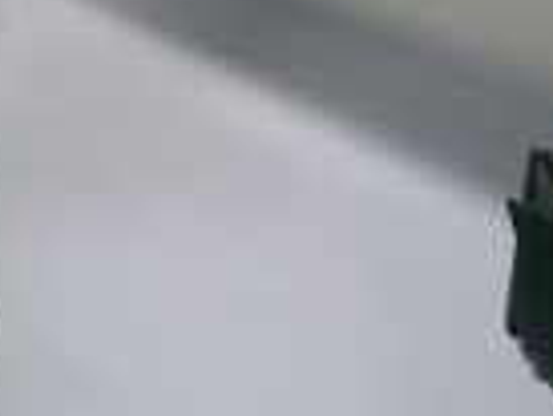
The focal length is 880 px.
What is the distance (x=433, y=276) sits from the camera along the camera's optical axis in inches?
11.46

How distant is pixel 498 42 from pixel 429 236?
0.251ft

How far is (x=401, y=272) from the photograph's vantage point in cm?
29.5

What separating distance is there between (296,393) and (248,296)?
0.133 ft

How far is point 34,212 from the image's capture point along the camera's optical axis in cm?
36.0

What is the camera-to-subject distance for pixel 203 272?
1.040ft

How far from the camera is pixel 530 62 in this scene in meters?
0.311

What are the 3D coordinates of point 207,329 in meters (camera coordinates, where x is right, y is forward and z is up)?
(-0.024, 0.303, -0.041)

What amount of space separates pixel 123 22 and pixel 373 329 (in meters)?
0.209

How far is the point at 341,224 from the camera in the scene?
0.313 metres

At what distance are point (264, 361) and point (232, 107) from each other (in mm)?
117

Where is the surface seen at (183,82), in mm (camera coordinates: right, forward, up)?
(-41, 379, 55)

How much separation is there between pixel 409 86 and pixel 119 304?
136 mm

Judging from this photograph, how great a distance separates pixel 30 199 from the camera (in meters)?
0.365

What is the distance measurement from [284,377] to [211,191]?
0.278 ft

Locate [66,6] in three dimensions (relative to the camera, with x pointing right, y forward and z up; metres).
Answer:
(-0.108, 0.437, 0.104)

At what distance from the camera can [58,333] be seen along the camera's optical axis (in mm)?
319

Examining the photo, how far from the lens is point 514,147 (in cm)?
31.0
